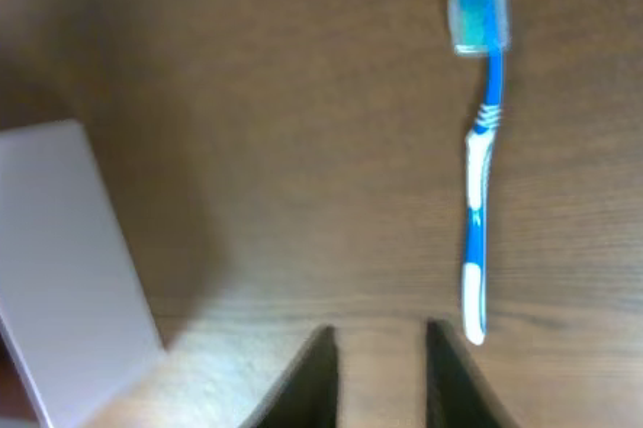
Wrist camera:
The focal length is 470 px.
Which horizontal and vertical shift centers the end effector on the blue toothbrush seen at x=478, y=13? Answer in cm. right: 4.8 cm; up: 5.0 cm
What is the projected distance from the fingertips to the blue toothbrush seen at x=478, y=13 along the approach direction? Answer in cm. 15.3 cm
